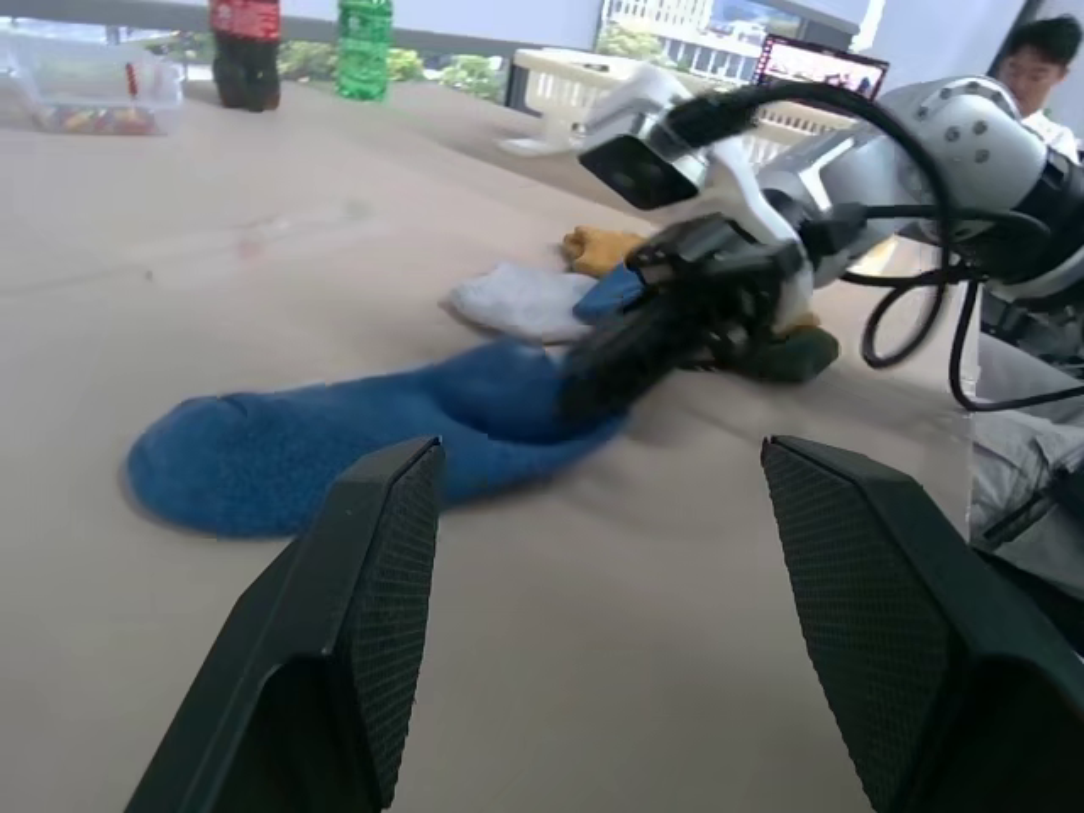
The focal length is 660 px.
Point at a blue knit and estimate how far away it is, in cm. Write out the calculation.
Pixel: (246, 464)
Edge pixels: (132, 487), (553, 408)
Size in the image = √((553 − 132)² + (487 − 408)²) = 428 px
Physical size ≈ 14.3 cm
Depth = focal length × physical size / size in the image = 660 × 14.3 / 428 = 22.1 cm
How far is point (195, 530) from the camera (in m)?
0.187
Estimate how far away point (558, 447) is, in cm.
25.1
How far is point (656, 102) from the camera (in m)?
0.235
